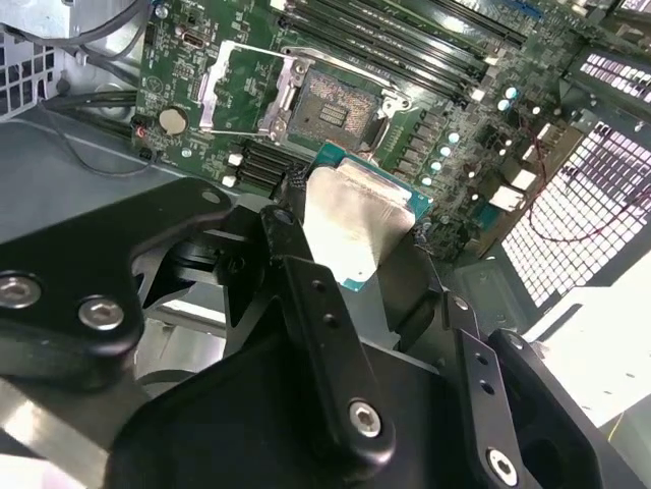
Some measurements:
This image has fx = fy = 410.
In the depth comparison of the thin metal lever at (346, 69) and the point at (209, 225), the closer one is the point at (209, 225).
In the depth comparison of the point at (299, 372) and the cpu cover at (205, 92), the closer one is the point at (299, 372).
In the depth comparison of the point at (632, 116) and the point at (151, 153), the closer one is the point at (632, 116).
In the depth comparison of the point at (588, 60) and the point at (642, 266), the closer one is the point at (642, 266).
The camera sees the point at (69, 31) at a depth of 20.6 cm.
Measured point to point, the cpu cover at (205, 92) and the point at (642, 266) are 26.6 cm apart.
